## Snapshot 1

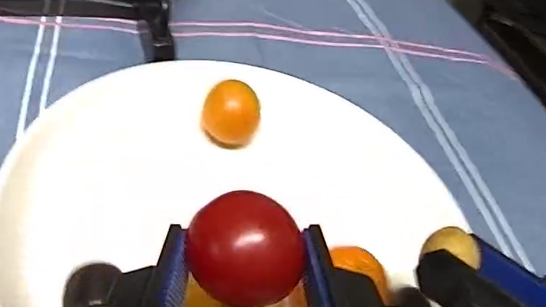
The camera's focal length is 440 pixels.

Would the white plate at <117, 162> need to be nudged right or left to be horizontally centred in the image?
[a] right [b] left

a

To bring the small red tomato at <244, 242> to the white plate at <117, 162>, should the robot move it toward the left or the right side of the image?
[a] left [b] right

a

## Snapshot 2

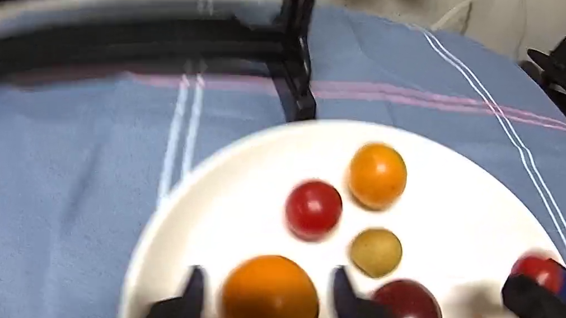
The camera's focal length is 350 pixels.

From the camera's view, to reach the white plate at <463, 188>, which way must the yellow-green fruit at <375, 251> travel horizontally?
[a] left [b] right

b

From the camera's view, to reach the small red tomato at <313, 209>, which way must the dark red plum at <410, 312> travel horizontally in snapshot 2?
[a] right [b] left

b

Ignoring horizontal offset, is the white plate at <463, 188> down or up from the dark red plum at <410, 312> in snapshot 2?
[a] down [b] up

b

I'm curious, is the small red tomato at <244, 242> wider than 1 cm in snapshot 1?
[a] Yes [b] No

a

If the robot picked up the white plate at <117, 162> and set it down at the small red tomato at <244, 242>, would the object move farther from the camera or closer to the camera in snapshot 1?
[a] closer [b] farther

a

